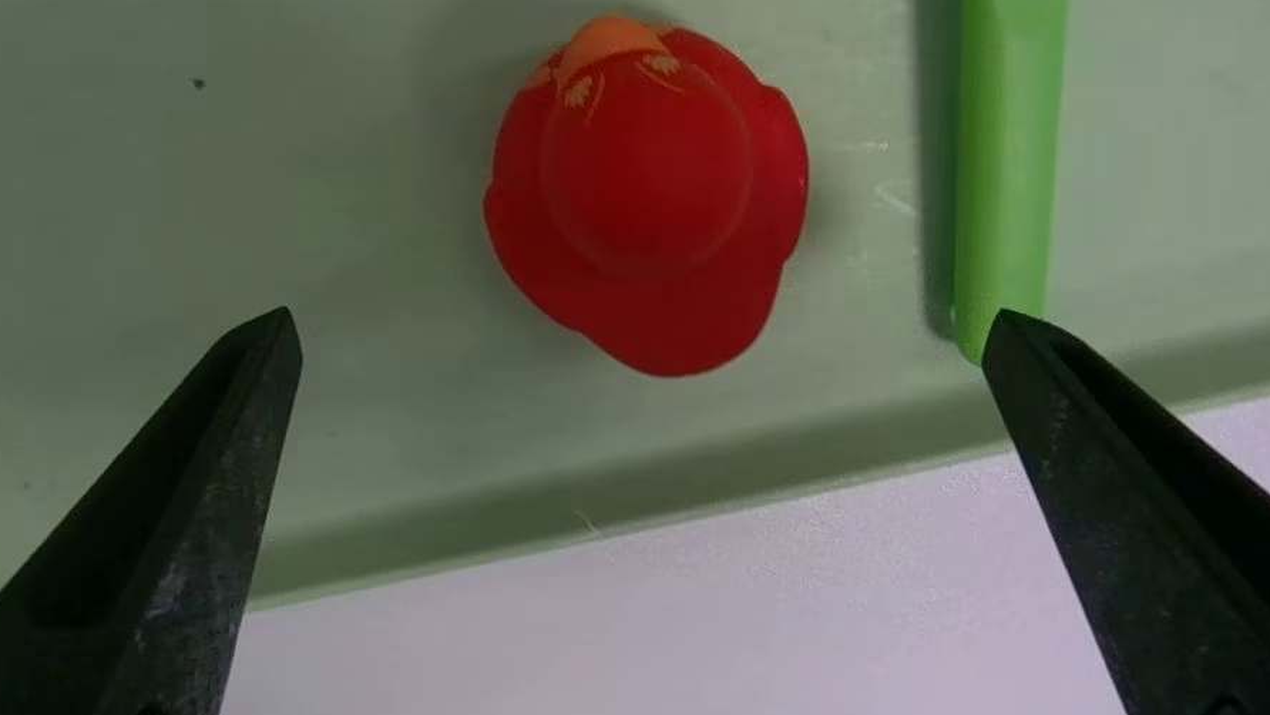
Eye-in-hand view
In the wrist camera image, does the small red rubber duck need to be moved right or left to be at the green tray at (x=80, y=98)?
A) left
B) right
A) left
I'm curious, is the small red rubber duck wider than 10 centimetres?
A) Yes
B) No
B) No
